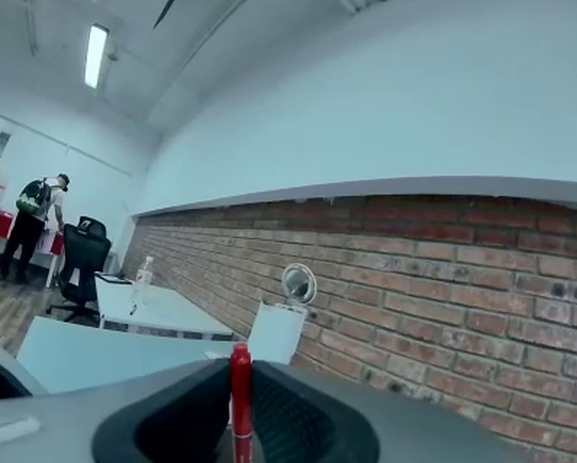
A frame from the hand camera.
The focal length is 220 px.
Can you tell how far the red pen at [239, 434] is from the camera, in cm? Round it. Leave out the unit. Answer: 9
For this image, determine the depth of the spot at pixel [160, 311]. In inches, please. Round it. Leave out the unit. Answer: 32
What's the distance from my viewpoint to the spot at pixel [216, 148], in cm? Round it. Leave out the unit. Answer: 153
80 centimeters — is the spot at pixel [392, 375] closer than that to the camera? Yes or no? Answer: yes
